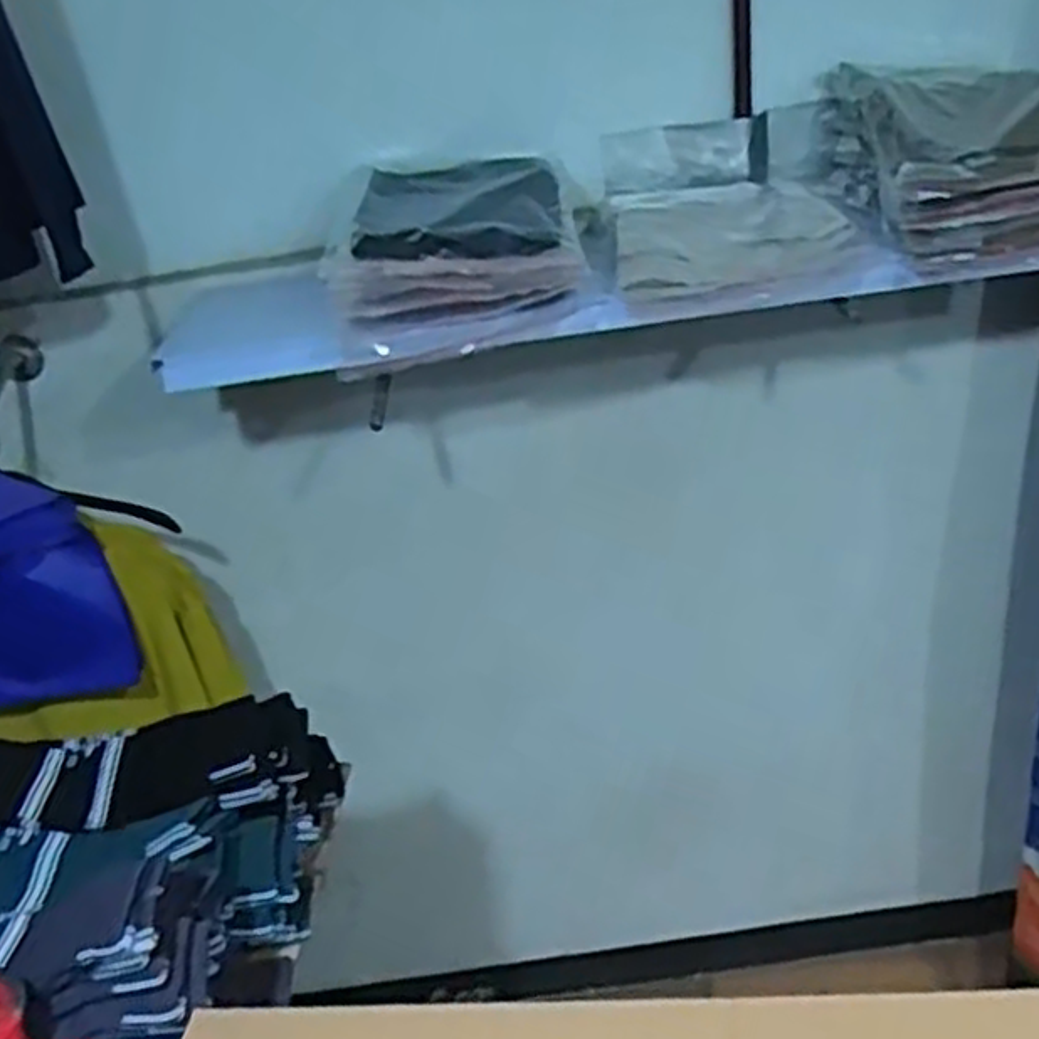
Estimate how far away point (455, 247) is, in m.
1.278
